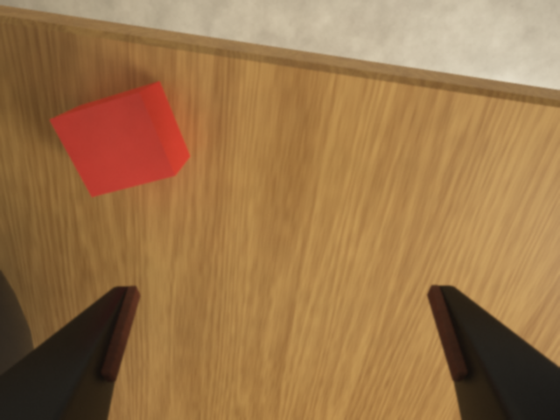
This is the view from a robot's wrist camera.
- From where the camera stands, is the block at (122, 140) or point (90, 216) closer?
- The block at (122, 140)
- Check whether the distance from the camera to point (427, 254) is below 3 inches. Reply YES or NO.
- NO
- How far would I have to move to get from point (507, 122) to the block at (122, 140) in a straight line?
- About 4.7 inches
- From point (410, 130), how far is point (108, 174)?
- About 3.9 inches
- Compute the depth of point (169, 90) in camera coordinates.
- About 5.2 inches
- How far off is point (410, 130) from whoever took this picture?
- About 5.3 inches
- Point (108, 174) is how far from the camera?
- About 5.1 inches
